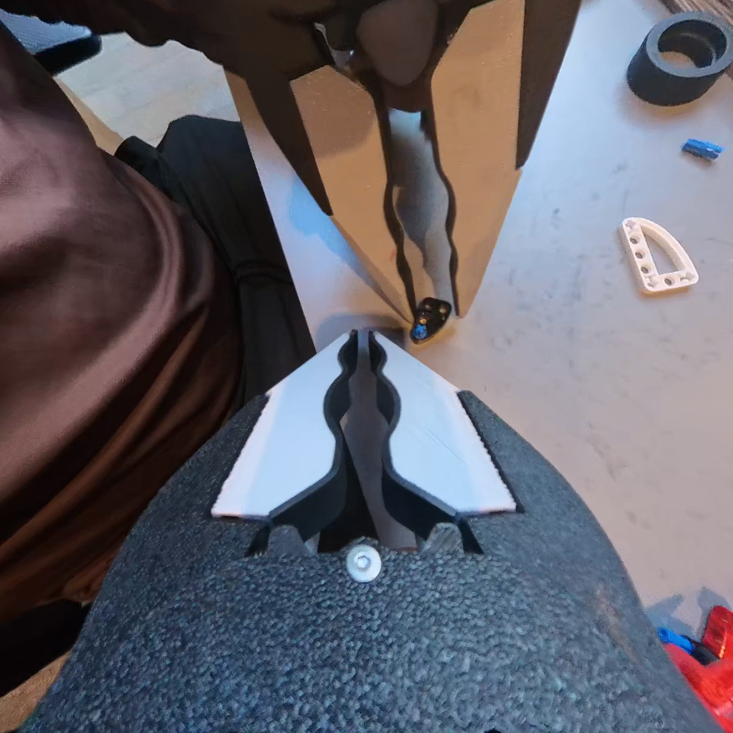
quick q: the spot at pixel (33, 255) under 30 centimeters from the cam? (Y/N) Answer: Y
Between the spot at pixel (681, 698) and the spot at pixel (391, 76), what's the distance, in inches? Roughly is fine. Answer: 7 inches
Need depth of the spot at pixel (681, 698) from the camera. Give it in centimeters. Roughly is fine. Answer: 4 centimeters
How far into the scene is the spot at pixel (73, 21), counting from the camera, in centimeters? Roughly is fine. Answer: 21 centimeters
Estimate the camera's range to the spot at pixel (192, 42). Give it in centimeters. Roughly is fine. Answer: 20 centimeters
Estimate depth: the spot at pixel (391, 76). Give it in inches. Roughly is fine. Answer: 5 inches
